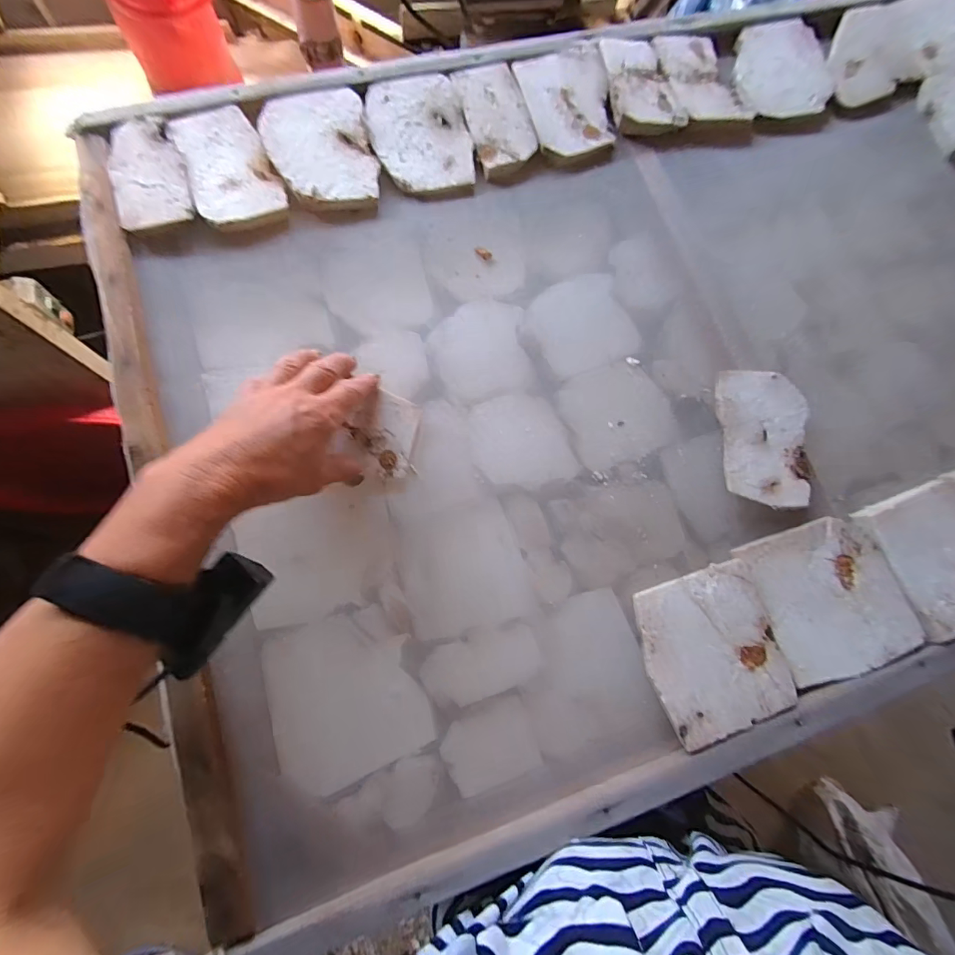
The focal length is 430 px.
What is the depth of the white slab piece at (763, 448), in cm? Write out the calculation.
Edges: (769, 371), (774, 509)
Real size ~ 11.6 cm
Size in pixels = sqrt((774 - 769)**2 + (509 - 371)**2) = 138 px
Distance from the camera = focal length * real size / size in pixels = 430 * 11.6 / 138 = 36.1 cm
